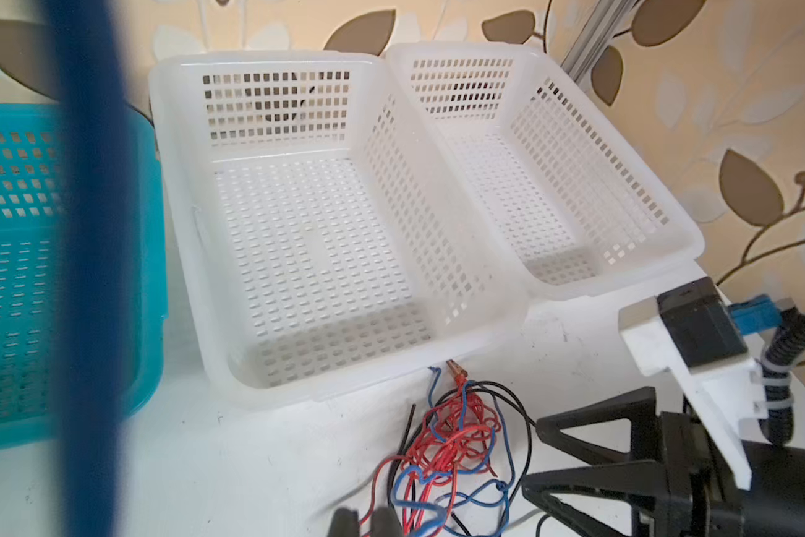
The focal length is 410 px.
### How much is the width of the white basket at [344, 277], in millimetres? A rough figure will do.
258 mm or so.

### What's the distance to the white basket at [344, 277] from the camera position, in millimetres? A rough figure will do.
The depth is 440 mm.

